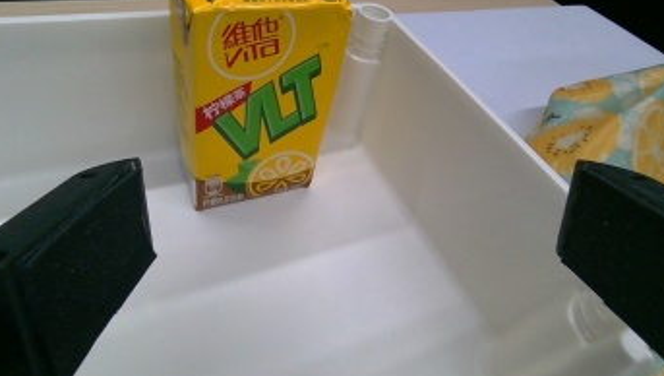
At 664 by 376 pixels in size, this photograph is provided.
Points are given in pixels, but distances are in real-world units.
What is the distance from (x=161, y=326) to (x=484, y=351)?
0.140 metres

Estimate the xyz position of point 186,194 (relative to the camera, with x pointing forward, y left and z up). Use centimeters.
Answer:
(21.9, 7.6, -0.3)

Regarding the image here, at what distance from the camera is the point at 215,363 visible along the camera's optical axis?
0.556ft

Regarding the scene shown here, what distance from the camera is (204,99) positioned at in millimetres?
163

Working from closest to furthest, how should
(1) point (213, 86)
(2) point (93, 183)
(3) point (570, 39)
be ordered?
(2) point (93, 183)
(1) point (213, 86)
(3) point (570, 39)

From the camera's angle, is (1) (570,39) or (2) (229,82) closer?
(2) (229,82)

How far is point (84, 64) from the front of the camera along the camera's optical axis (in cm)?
18.1

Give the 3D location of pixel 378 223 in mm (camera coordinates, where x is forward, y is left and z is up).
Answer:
(230, -25, -19)

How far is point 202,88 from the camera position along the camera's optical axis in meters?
0.159

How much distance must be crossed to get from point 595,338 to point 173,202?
7.32 inches

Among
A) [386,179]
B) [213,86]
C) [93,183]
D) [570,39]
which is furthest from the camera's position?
[570,39]

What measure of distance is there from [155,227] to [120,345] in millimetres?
57

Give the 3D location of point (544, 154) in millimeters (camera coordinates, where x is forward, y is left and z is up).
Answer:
(219, -111, 18)

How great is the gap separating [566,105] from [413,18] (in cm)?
19.3

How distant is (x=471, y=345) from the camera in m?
0.194

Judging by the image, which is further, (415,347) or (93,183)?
(415,347)

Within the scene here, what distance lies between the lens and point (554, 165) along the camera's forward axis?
21.1 cm

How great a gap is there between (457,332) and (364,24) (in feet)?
0.529

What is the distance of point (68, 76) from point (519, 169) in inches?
7.73

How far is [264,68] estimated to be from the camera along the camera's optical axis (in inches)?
6.56

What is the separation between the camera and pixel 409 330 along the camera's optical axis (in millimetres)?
193

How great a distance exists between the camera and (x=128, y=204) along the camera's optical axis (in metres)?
0.077

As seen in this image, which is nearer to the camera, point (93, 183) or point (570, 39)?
point (93, 183)
